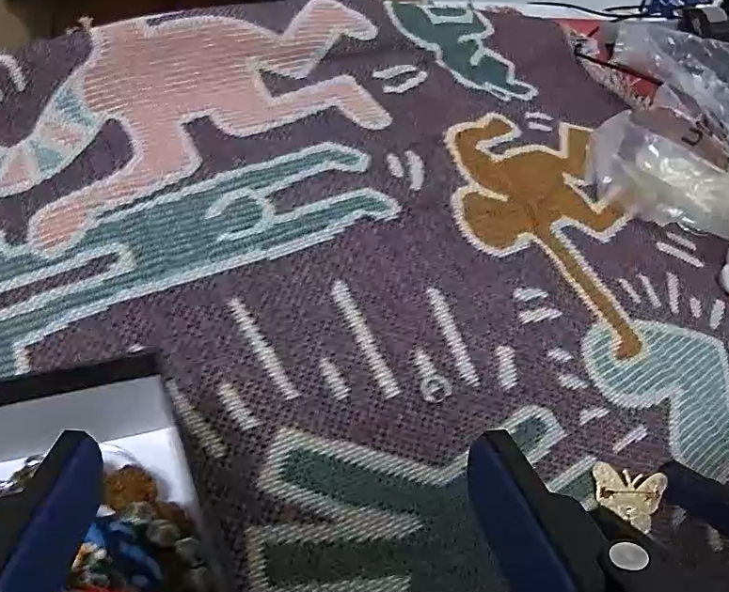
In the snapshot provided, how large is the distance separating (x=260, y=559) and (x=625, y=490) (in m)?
0.162

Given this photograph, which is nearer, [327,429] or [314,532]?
[314,532]

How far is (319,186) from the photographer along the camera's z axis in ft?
1.022

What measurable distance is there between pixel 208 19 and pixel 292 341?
226mm

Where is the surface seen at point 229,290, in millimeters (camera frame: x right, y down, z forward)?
(-61, -2, 258)

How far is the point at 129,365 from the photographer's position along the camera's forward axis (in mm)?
163

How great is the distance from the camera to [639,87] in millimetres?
489

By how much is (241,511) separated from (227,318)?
8.7cm

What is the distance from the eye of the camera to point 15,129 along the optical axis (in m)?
0.288

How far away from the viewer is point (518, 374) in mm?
266

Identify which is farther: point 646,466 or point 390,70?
point 390,70

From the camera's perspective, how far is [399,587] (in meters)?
0.195

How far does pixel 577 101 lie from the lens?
44.7cm

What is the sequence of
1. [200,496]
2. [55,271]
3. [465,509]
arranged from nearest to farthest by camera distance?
[200,496] → [465,509] → [55,271]

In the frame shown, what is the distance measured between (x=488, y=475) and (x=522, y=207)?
256 mm

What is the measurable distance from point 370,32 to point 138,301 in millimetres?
271

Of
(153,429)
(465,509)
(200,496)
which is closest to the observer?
(200,496)

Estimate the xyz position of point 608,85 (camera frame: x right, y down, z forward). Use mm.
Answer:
(233, -192, 483)

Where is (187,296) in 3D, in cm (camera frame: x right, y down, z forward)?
(-7.9, 0.0, 25.1)

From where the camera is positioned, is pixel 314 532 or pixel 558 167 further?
pixel 558 167

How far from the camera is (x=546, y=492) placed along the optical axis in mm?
96

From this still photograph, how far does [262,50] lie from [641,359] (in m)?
0.301

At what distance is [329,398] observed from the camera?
23.7cm
